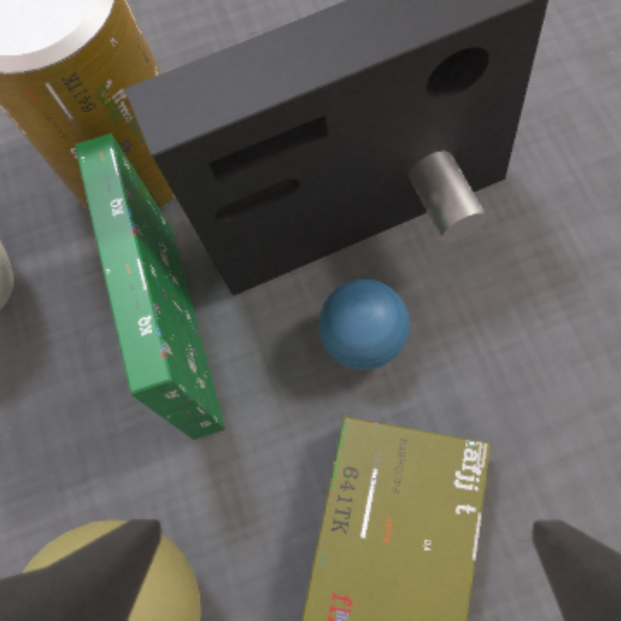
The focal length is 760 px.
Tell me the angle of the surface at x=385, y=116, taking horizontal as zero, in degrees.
approx. 90 deg

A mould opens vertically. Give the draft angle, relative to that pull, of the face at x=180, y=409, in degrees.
approx. 0 deg

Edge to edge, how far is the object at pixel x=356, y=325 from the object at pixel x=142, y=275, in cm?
approx. 5.3 cm

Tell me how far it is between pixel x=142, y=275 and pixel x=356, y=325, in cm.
approx. 8.8 cm

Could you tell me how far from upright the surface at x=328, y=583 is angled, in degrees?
approx. 90 deg

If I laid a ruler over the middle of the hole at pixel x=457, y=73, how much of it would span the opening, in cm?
approx. 2.6 cm

